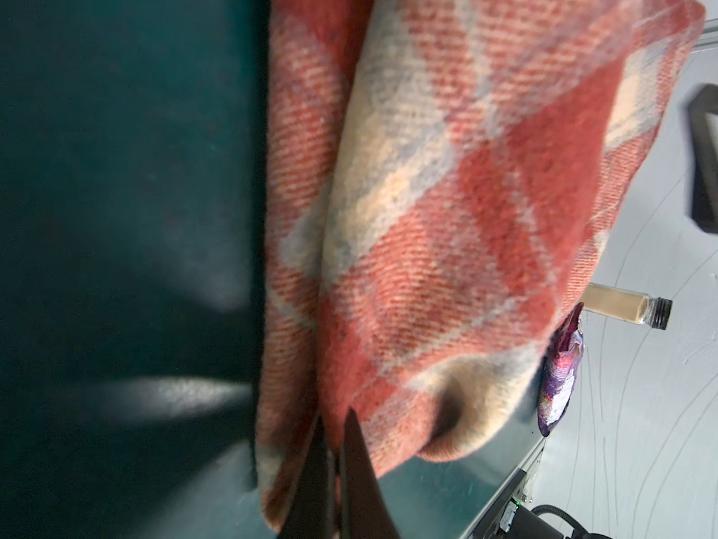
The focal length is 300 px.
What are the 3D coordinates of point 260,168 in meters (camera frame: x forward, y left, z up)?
(0.077, 0.026, 0.025)

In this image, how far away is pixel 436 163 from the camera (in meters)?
0.066

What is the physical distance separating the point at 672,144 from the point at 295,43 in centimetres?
77.4

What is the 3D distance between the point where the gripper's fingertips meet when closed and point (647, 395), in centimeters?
72.0

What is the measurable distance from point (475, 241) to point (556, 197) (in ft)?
0.061

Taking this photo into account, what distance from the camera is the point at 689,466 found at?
0.545 metres

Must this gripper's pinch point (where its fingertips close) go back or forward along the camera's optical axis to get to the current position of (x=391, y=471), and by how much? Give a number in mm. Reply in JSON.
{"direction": "forward", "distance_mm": 77}

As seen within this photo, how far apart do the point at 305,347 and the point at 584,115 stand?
0.264 ft

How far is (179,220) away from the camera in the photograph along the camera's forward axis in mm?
65

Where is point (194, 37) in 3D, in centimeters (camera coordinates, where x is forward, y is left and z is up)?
(5.9, 3.4, 4.5)

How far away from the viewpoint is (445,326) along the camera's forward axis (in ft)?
0.276

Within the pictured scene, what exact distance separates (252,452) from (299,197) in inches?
3.08

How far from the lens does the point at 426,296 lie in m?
0.081

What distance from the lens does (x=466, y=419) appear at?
0.339ft

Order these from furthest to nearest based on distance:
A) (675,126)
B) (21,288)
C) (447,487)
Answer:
(675,126) → (447,487) → (21,288)

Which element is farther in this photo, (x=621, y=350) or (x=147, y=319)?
(x=621, y=350)

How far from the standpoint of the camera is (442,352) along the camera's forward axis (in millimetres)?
87

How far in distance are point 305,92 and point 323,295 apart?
0.141 feet

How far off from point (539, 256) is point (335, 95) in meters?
0.059

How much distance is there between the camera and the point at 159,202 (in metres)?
0.061

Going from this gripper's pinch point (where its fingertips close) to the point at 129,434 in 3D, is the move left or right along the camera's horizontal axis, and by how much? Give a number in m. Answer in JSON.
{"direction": "left", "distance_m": 0.045}

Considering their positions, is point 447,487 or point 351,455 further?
point 447,487

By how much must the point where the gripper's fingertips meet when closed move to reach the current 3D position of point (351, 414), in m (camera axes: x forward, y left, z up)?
(-0.004, -0.006, 0.008)

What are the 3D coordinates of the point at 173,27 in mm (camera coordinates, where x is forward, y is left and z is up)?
(56, 37, 45)

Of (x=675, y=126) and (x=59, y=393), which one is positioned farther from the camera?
(x=675, y=126)

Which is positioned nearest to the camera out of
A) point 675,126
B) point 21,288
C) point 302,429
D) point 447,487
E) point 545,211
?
point 21,288

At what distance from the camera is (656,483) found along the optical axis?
0.566m
